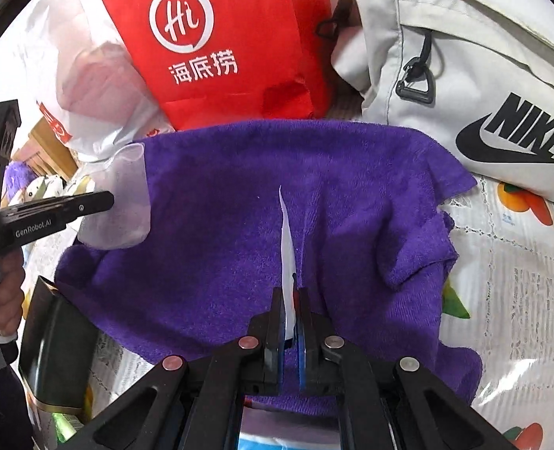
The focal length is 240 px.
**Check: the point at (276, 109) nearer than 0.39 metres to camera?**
Yes

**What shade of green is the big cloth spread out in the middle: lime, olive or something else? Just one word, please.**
Purple

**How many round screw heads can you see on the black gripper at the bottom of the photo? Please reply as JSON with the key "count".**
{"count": 4}

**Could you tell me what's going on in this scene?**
A black gripper reaches over a large piece of cloth lying on a table, with a thin white pointed object at its jaws. Behind the cloth are a white plastic bag, a red bag and a pale Nike bag, while another robotic gripper comes in from the left near a translucent container. The table has a shiny covering with a fruit pattern.

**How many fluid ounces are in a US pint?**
There are 16 US fluid ounces in a US pint.

